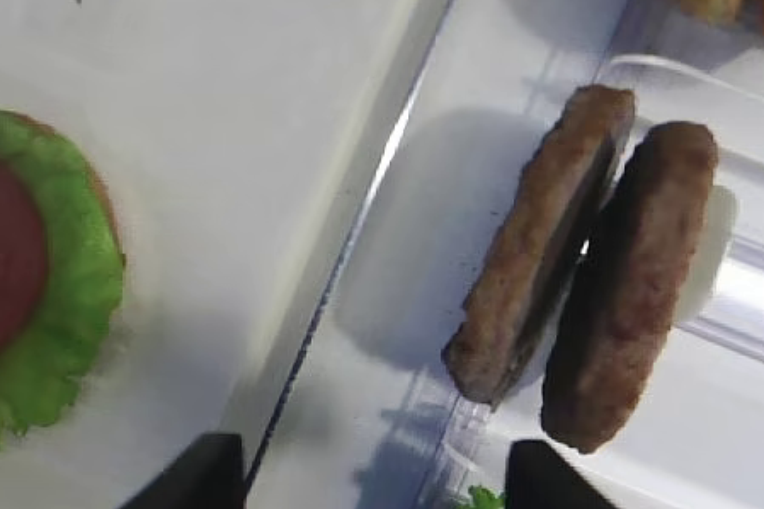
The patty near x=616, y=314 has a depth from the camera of 186 mm.
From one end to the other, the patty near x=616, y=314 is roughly 83 mm.
